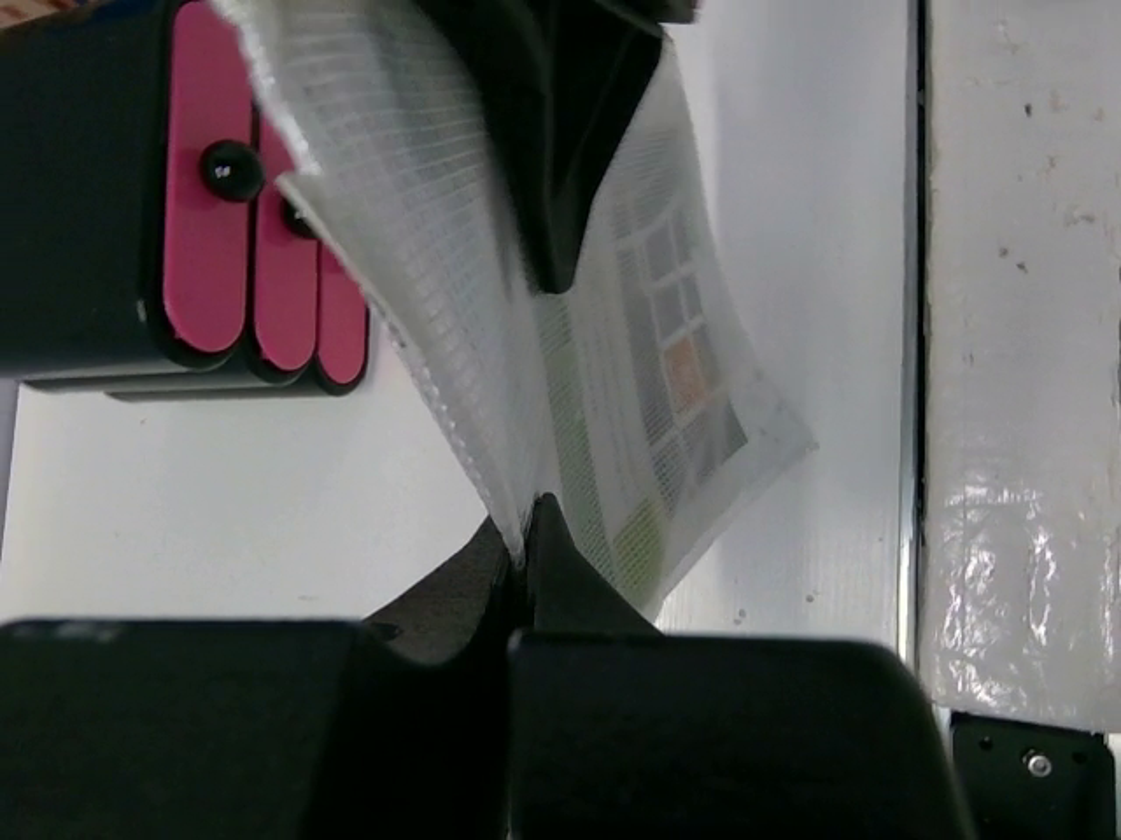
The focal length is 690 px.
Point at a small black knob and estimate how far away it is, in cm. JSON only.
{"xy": [232, 167], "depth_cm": 33.6}
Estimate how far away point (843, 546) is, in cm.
38.3
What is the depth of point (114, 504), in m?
0.549
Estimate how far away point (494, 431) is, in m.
0.127
